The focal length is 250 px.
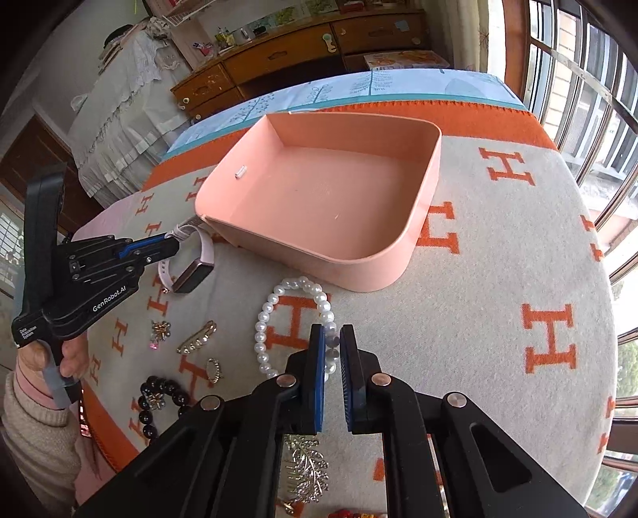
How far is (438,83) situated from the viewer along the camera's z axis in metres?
0.243

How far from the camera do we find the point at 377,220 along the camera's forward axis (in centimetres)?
17.4

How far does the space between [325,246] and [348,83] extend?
30.3 centimetres

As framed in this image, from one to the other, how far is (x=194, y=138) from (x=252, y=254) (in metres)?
0.371

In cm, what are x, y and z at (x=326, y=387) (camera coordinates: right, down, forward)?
(-0.1, 7.1, 14.0)

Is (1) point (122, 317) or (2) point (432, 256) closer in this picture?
(2) point (432, 256)

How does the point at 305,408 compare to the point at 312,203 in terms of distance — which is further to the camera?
the point at 312,203

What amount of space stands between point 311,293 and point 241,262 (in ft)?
0.242

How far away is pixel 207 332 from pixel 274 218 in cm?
11.2

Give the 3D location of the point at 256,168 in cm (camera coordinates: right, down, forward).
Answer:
(-7.4, -10.7, 22.8)

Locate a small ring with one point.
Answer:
(214, 369)

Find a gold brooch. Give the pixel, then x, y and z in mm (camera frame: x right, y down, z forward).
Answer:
(197,339), at (-109, 56, 180)

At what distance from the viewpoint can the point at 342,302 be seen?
0.159 m

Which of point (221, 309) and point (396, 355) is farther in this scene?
point (221, 309)

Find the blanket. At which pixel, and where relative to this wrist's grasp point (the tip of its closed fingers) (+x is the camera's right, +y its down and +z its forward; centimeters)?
(499, 247), offset (11.8, -5.4, 1.1)

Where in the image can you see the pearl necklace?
(297,315)

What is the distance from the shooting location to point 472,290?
0.447 ft

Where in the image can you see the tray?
(423, 207)

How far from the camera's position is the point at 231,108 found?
15.46 inches

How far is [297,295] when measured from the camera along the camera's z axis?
17.1cm

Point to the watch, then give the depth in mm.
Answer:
(193, 275), 194 mm

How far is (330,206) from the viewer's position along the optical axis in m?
0.192

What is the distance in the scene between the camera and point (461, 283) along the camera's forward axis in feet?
0.461
